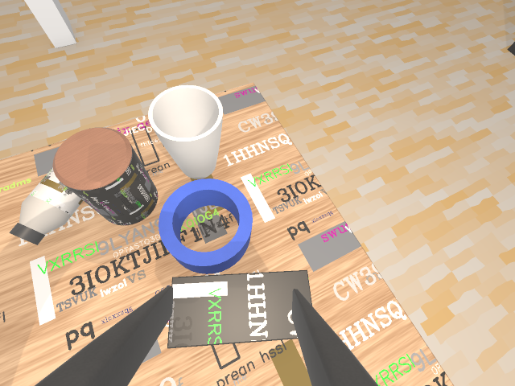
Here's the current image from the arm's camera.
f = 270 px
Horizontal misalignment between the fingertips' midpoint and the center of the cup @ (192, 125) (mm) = 210 millimeters
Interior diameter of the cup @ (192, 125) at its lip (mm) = 72 millimeters
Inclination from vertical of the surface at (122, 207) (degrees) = 0°
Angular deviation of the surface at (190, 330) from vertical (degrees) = 90°
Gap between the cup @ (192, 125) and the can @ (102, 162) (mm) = 28 millimeters
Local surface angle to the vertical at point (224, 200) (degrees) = 0°
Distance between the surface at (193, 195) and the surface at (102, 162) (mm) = 104 millimeters
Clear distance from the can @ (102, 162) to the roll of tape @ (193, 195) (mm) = 27 millimeters
